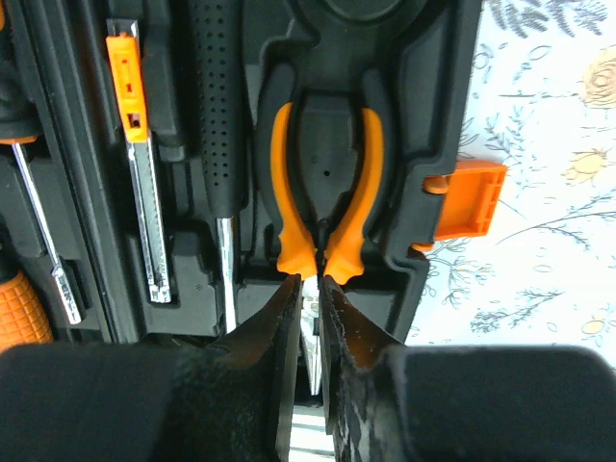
<question>What's the distance from my viewpoint to point (411, 391)? Answer in centimeters.</question>
<answer>3.1</answer>
<question>how far away is point (218, 141) from the camera in this shot
Answer in centimeters.</question>
<answer>15.6</answer>
<question>camera distance: point (451, 84) less than point (299, 141)? Write 1 for yes and 0 for no.</question>
<answer>1</answer>
<question>Depth check: which is nearer the camera, point (340, 314) or point (453, 60)?</question>
<answer>point (340, 314)</answer>
<question>What is the direct line distance between point (411, 391) and point (218, 141)? Answer in centimeters.</question>
<answer>14.4</answer>
<question>Find the distance between point (302, 94) and the camera. Answer in centimeters.</question>
<answer>15.8</answer>
